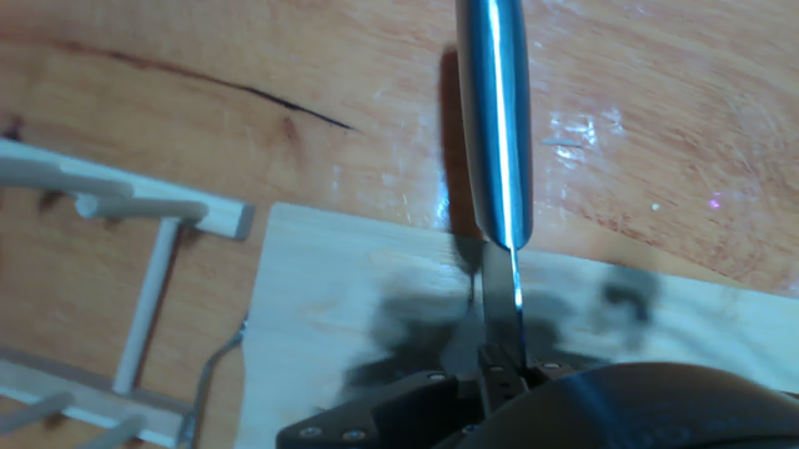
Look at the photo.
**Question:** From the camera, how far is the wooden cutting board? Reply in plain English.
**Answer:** I'd say 29.5 cm.

